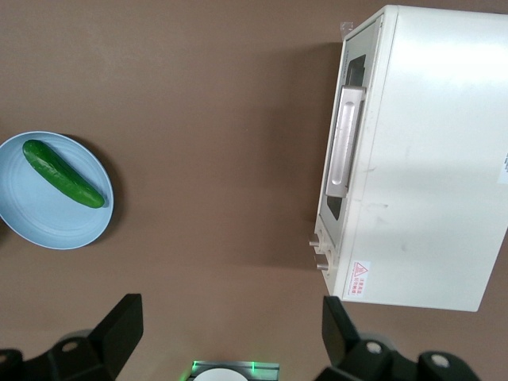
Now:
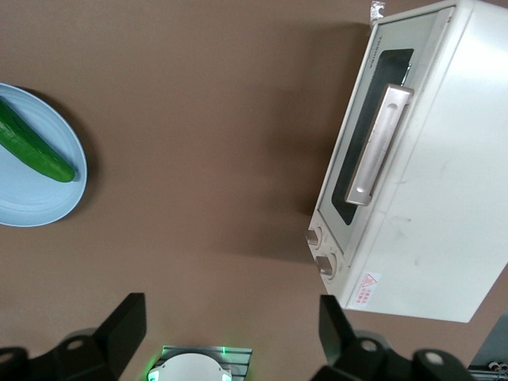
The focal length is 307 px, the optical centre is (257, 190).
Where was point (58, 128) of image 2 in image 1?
[89, 164]
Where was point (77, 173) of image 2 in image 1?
[106, 200]
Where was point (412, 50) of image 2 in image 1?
[365, 55]
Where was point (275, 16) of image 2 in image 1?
[256, 48]
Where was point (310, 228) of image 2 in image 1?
[315, 232]
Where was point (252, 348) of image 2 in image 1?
[279, 363]
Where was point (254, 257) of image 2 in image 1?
[268, 267]
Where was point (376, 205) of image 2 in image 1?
[351, 194]
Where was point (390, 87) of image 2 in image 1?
[344, 88]
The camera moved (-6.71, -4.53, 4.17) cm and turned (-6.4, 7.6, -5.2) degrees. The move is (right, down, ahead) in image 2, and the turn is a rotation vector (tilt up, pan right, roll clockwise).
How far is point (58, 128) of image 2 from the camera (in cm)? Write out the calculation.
Match in image 1: (89, 164)
Lens distortion: small
With the camera's turn undone = (89, 164) rotated by (6.4, -7.6, 5.2) degrees = (33, 106)
Disparity in x = 33 - 58 = -25 px
Pixels from centre = 33 - 257 = -224 px
Depth = (focal length · move right - pixels from centre · move ahead) / disparity = (307 · (-6.71) - (-224) · 4.17) / (-25) = (-2059.97 - (-934.08)) / (-25) = -1125.89 / (-25) = 45.0 cm
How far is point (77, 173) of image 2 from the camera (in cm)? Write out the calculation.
Match in image 1: (106, 200)
Lens distortion: small
With the camera's turn undone = (106, 200) rotated by (6.4, -7.6, 5.2) degrees = (52, 148)
Disparity in x = 52 - 77 = -25 px
Pixels from centre = 52 - 257 = -205 px
Depth = (focal length · move right - pixels from centre · move ahead) / disparity = (307 · (-6.71) - (-205) · 4.17) / (-25) = (-2059.97 - (-854.85)) / (-25) = -1205.12 / (-25) = 48.2 cm
